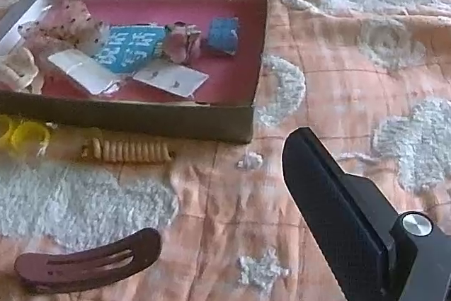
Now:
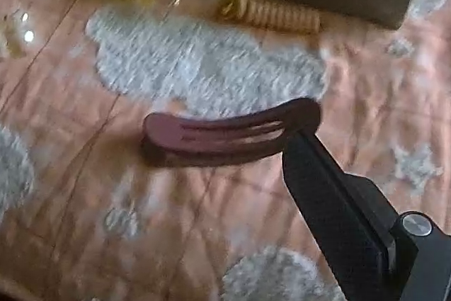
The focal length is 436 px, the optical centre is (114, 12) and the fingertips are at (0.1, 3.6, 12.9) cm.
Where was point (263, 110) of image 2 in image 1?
[119, 240]
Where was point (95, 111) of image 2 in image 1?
out of view
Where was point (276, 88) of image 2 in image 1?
[131, 218]
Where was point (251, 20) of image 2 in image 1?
[108, 159]
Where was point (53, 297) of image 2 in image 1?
out of view
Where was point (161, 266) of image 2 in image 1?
out of view
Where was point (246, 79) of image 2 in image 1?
[106, 213]
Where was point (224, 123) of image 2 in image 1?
[85, 255]
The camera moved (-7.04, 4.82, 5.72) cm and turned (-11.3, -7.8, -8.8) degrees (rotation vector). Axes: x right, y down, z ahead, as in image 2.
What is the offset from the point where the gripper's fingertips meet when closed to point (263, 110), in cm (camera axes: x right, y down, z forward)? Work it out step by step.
Same point in image 1: (119, 240)
Lens distortion: too large to triangulate
Depth by eye: about 25.2 cm
Right of the camera: about 9.2 cm
Down from the camera: about 6.0 cm
From the fingertips = (right, down, depth) - fingertips = (9.2, 6.0, 25.2) - (0.1, 3.6, 12.9) = (9.1, 2.4, 12.3) cm
Between the fingers? no
